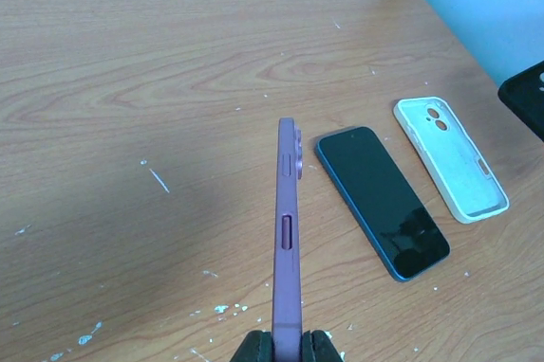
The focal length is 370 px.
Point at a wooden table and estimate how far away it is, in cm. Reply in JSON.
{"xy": [122, 103], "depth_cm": 29.6}
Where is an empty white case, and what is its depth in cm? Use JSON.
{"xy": [450, 158], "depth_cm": 40.0}
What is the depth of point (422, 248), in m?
0.323
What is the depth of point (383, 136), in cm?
38.4
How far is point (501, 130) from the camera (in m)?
0.466
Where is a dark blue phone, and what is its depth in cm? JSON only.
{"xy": [384, 203], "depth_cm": 33.2}
